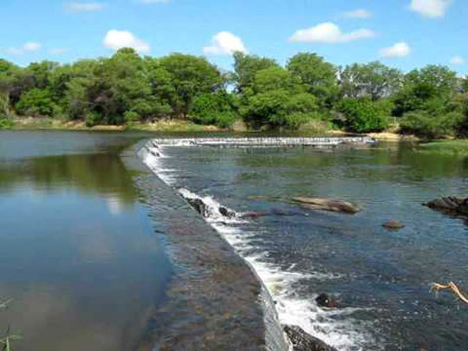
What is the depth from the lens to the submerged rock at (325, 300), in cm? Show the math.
Opposite edges: (315, 299), (336, 303)
True span across the line of sight ≈ 33.8 cm
Span in pixels = √((336 - 315)² + (303 - 299)²) = 21 px
Focal length ≈ 510 px
Distance = focal length × true span / span in pixels = 510 × 33.8 / 21 = 820.9 cm
